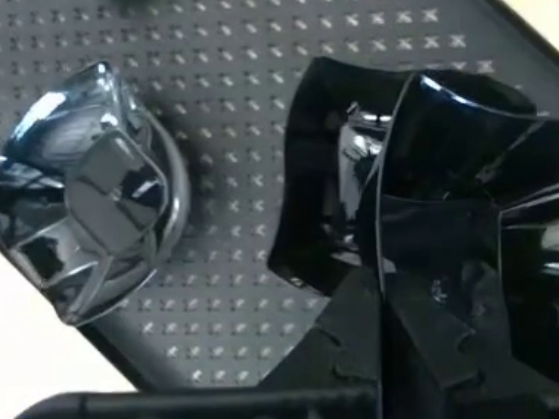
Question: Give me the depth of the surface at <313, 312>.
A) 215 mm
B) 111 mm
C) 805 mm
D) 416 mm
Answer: A) 215 mm

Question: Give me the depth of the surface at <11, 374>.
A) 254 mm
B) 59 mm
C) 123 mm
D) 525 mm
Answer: A) 254 mm

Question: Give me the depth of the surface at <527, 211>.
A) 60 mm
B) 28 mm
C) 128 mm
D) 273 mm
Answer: C) 128 mm

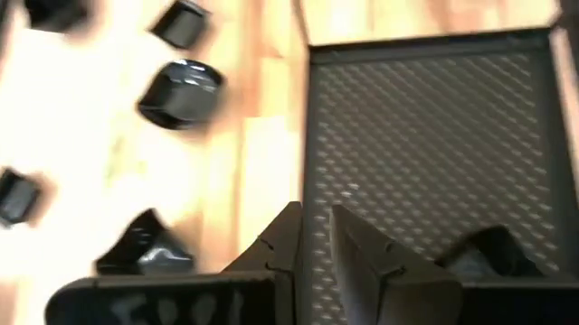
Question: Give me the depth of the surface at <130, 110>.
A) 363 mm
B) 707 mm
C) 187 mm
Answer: A) 363 mm

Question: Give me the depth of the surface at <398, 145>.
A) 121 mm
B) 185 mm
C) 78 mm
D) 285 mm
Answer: D) 285 mm

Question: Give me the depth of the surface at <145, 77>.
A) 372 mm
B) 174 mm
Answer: A) 372 mm

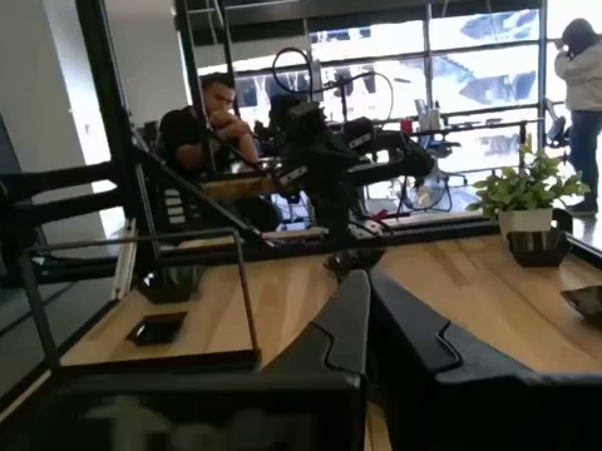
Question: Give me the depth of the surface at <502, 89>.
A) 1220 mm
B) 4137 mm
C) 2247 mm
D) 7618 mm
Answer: B) 4137 mm

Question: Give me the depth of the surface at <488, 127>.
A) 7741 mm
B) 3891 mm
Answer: B) 3891 mm

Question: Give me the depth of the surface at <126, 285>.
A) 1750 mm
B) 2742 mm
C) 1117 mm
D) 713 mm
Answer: D) 713 mm

